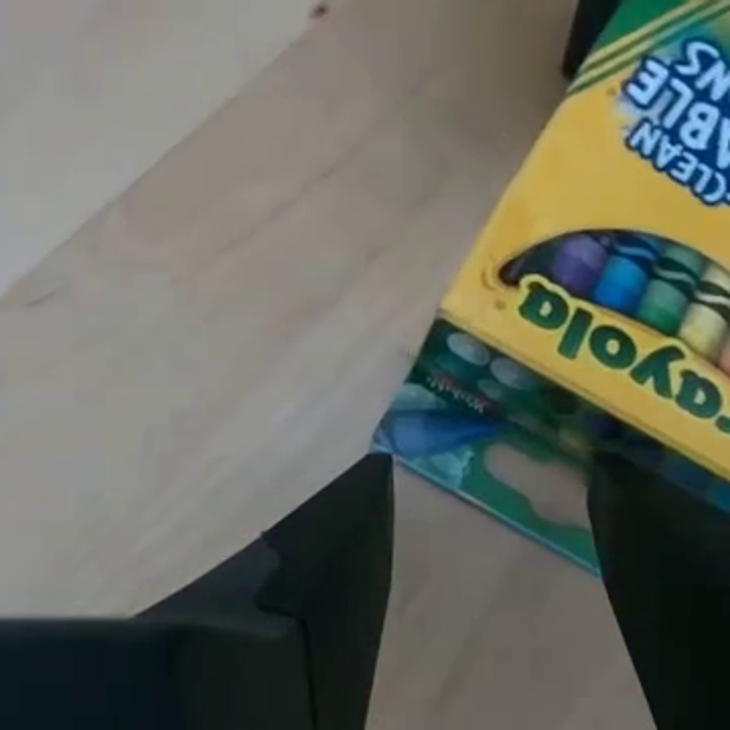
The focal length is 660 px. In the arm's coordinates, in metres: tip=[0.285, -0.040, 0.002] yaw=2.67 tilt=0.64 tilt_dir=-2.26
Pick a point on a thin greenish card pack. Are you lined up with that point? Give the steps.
Thin greenish card pack: at (522, 439)
Where the gripper would land if lowered vertically: (488, 488)
Error right in the picture ≈ 0.006 m
Error up in the picture ≈ 0.009 m
Picture right, in the arm's axes = (cos(yaw), sin(yaw)) = (cos(2.67), sin(2.67)) = (-0.891, 0.454)
Picture up, in the arm's axes = (-sin(yaw), cos(yaw)) = (-0.454, -0.891)
Move = error right * picture right + error up * picture up = 0.006 * (-0.891, 0.454) + 0.009 * (-0.454, -0.891) = (-0.009, -0.005) m
Target = tip + move = (0.285, -0.040) + (-0.009, -0.005) = (0.276, -0.045) m
Length of the move = sqrt((-0.009)^2 + (-0.005)^2) = 0.010 m
Lined up (within 0.02 m)? 0.010 < 0.02, so yes
